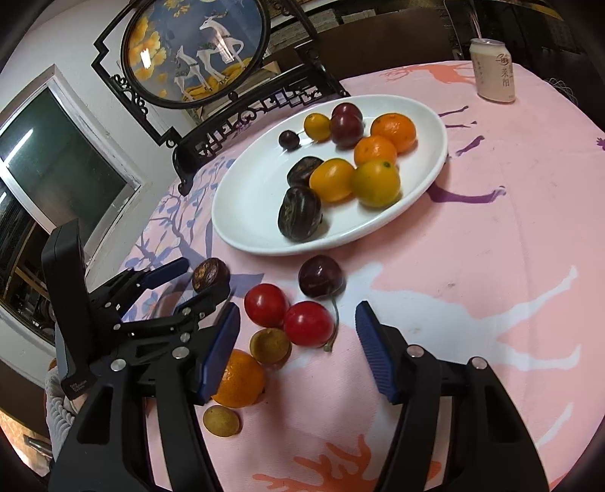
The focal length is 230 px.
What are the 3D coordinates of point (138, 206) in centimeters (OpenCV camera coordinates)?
(-91.6, -23.3, 108.9)

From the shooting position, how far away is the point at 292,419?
114mm

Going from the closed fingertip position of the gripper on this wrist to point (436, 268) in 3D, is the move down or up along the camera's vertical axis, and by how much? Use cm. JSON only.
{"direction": "up", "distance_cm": 2.3}

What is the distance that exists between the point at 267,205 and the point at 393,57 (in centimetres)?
99.2

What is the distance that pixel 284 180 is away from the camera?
10.22 inches

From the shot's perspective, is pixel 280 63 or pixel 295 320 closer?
pixel 295 320

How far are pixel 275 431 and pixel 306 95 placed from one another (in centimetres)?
49.8

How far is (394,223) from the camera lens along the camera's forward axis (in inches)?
6.49

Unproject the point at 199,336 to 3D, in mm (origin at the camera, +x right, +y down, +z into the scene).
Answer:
(-42, 38, 87)

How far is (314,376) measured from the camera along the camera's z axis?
128 mm

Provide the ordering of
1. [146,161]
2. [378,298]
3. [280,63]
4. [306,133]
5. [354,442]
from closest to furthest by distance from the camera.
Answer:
[354,442] < [378,298] < [306,133] < [280,63] < [146,161]

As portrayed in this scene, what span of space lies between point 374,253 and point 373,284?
24 mm

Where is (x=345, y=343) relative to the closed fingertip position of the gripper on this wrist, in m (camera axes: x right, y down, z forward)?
(0.027, 0.022, 0.002)

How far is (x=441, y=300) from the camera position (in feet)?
0.38

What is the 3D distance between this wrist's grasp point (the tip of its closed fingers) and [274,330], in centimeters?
2.8

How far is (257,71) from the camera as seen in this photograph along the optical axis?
3.031 ft

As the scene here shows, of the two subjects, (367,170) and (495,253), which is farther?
(367,170)

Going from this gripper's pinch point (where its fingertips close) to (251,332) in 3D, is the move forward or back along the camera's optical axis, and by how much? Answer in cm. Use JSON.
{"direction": "forward", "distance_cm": 3.9}

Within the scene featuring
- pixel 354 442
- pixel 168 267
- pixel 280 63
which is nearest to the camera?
pixel 354 442

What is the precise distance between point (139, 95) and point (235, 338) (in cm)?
51.4

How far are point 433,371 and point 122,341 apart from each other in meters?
0.17

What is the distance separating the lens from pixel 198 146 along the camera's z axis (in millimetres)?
449

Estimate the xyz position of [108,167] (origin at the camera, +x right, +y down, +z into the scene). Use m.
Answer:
(-1.111, -0.462, 0.954)

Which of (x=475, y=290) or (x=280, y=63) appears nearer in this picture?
(x=475, y=290)

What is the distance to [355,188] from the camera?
0.531ft

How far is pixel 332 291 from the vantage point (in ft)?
0.48

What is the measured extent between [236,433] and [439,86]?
0.50 meters
